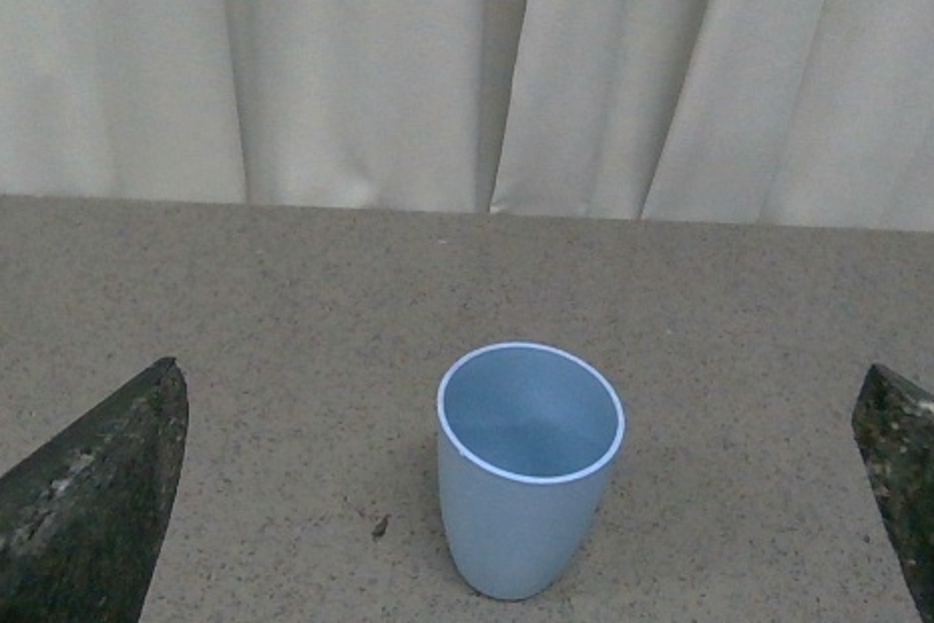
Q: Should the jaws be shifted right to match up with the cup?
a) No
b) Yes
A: b)
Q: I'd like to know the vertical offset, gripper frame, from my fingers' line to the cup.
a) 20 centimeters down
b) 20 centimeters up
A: a)
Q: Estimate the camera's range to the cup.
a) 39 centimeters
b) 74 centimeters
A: a)
